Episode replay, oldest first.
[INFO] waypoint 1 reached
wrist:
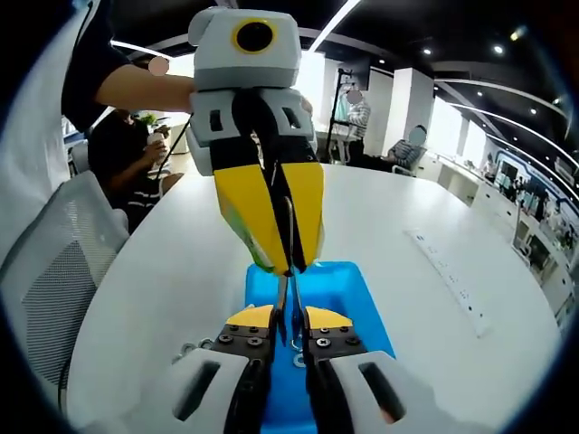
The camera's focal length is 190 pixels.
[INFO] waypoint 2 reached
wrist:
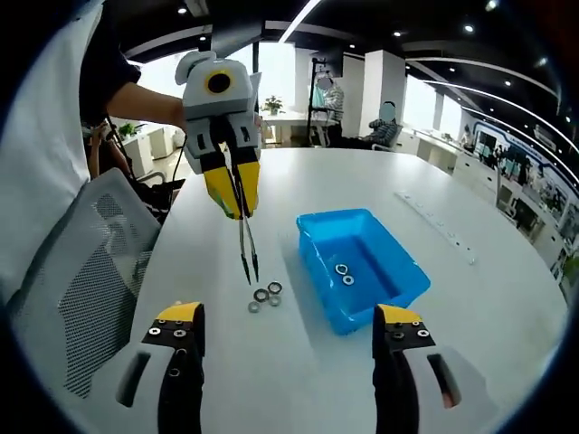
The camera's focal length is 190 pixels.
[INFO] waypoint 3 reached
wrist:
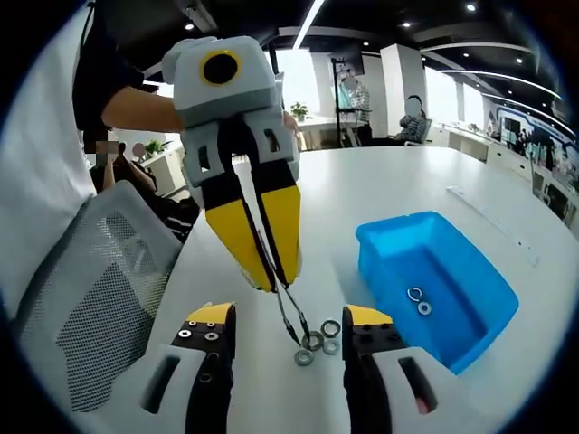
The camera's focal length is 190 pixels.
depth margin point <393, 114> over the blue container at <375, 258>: 313.7 cm
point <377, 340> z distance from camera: 6.6 cm
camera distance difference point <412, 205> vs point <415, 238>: 10.2 cm
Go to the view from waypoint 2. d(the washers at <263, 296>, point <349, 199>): 30.3 cm
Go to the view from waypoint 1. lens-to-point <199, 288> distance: 21.4 cm
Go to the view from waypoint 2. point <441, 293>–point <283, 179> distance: 44.7 cm
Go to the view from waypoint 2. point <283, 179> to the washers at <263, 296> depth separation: 28.7 cm
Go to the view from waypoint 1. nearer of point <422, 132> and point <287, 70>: Point <287, 70>
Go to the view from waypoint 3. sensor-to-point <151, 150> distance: 263.6 cm
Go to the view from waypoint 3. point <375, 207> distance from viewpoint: 31.6 cm
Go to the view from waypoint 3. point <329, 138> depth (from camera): 262.5 cm
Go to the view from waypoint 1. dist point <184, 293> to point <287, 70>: 25.7 cm
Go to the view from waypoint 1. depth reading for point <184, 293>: 20.3 cm
